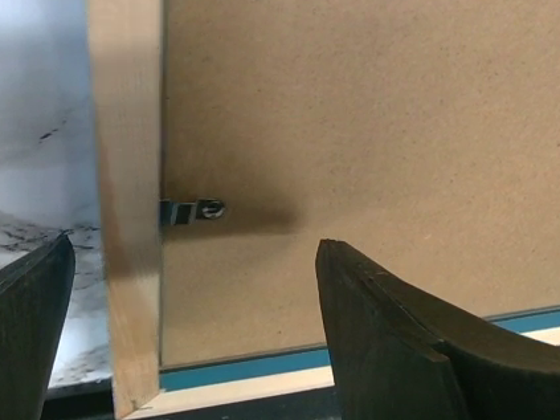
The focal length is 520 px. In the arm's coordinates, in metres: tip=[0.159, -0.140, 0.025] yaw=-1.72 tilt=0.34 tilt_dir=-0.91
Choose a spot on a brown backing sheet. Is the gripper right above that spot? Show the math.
Brown backing sheet: at (404, 54)
Going straight down, the gripper lands at: (192, 232)
Offset right in the image ≈ 0.060 m
Offset up in the image ≈ 0.050 m
Image right, in the arm's axes = (cos(yaw), sin(yaw)) = (cos(-1.72), sin(-1.72)) = (-0.149, -0.989)
Image up, in the arm's axes = (-sin(yaw), cos(yaw)) = (0.989, -0.149)
Move = offset right × image right + offset up × image up = 0.060 × (-0.149, -0.989) + 0.050 × (0.989, -0.149) = (0.041, -0.067) m
Goal = tip + move = (0.159, -0.140) + (0.041, -0.067) = (0.200, -0.207) m
Length of the move = √(0.041² + (-0.067)²) = 0.079 m
Lined up (within 0.02 m)? 0.079 ≥ 0.02, so no
